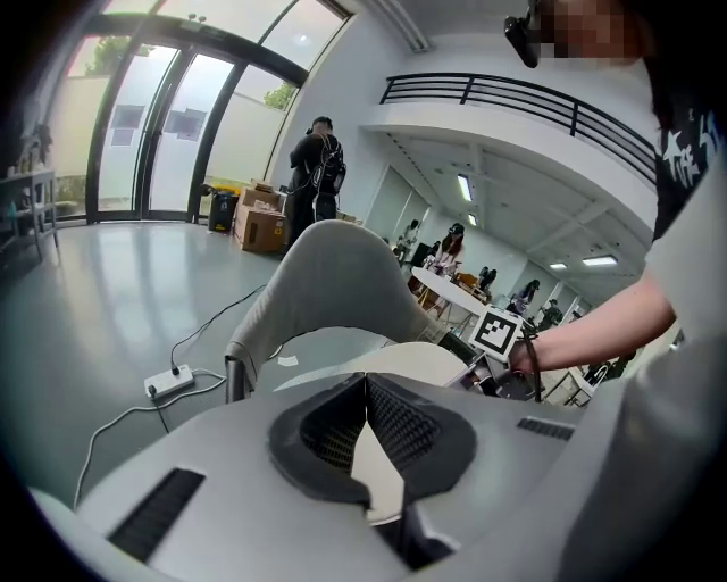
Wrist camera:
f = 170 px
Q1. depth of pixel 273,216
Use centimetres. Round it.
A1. 179

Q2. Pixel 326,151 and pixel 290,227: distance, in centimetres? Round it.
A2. 87

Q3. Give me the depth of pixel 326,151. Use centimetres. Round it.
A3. 133

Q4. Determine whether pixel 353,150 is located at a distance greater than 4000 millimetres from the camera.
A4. no

